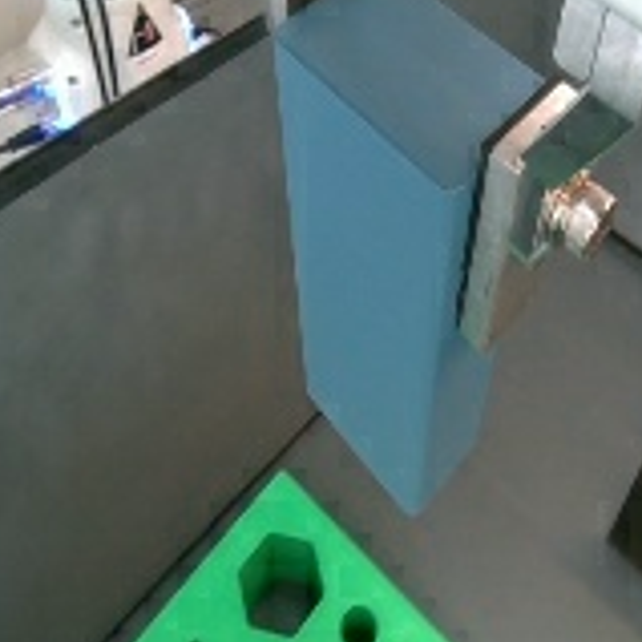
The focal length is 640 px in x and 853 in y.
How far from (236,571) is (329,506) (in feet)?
0.32

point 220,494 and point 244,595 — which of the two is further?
point 220,494

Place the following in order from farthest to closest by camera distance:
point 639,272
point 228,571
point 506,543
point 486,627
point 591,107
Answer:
1. point 639,272
2. point 506,543
3. point 486,627
4. point 228,571
5. point 591,107

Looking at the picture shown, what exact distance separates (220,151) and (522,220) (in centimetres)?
38.6

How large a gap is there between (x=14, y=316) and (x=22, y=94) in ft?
1.00

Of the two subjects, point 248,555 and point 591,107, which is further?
point 248,555

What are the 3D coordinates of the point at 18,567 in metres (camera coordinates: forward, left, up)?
(0.394, 0.185, -0.113)

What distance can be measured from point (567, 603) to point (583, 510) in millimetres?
59

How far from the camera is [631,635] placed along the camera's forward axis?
405 millimetres

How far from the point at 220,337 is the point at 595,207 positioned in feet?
1.25

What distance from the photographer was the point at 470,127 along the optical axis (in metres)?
0.12

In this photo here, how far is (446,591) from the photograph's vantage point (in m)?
0.43

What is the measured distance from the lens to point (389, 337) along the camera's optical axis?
0.15 metres

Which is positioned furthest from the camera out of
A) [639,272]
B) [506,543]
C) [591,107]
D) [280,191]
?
[639,272]

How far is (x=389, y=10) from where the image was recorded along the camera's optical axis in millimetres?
138

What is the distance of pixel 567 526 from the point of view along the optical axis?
1.471 ft

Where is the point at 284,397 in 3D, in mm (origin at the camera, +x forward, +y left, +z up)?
(487, 27, -44)

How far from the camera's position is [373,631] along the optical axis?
37.9cm

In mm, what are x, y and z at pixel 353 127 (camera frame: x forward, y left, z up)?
(123, -6, 28)

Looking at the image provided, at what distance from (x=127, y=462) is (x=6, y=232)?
5.17 inches

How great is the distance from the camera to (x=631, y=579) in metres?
0.43

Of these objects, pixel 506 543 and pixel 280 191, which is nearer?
pixel 506 543

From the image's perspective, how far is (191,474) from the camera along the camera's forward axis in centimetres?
44.9
